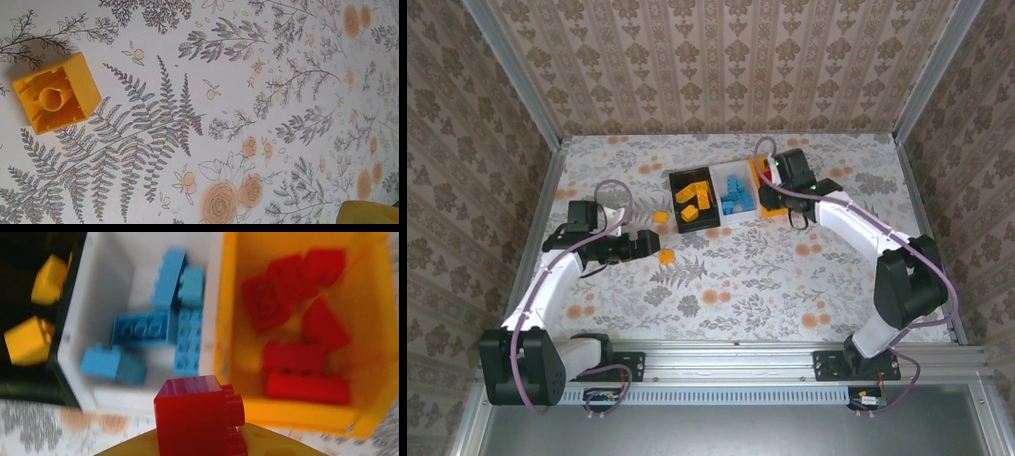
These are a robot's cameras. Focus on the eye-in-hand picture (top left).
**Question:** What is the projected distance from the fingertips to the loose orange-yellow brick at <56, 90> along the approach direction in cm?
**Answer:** 10.0cm

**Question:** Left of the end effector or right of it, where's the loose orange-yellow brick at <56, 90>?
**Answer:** Left

